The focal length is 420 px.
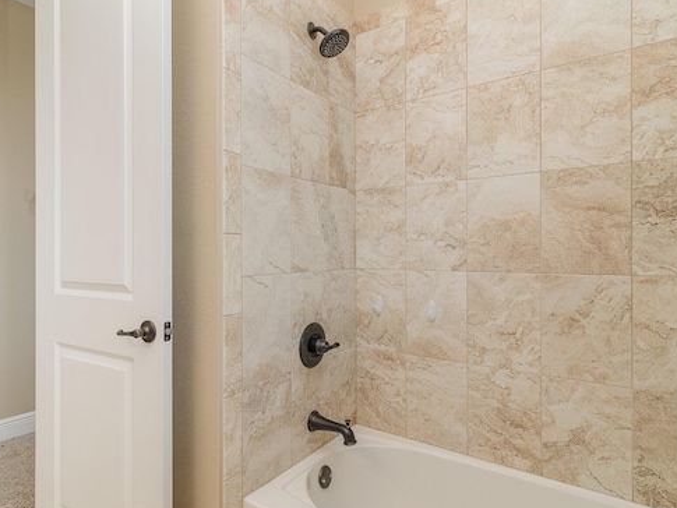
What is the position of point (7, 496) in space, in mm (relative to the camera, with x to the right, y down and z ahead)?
(-1542, 1128, 1845)

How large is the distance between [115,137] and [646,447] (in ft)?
6.21

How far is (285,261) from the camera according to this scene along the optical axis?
149 cm

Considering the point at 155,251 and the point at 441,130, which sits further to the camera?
the point at 441,130

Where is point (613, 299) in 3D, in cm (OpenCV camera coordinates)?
(87, 15, 139)

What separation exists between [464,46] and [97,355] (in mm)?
1704

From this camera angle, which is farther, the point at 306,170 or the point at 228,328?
the point at 306,170

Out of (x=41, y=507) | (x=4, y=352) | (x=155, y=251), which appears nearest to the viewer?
(x=155, y=251)

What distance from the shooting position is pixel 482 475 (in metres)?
1.56

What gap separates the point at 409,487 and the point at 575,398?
707 mm

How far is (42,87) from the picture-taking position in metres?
1.44

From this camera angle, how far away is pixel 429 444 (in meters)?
1.72

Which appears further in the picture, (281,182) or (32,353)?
(32,353)

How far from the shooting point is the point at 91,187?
131 centimetres

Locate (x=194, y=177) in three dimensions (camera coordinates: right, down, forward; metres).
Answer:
(-0.46, -0.24, 1.33)

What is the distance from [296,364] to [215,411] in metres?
0.36

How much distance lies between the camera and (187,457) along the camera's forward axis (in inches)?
52.6

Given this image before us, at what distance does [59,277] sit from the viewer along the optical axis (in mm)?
1410

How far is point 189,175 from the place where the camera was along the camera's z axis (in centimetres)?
134

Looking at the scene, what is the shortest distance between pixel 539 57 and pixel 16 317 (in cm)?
306

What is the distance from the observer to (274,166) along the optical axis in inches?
56.9

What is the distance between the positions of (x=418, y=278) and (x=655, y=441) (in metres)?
0.90

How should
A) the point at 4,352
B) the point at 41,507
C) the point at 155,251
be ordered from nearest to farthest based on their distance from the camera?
the point at 155,251
the point at 41,507
the point at 4,352
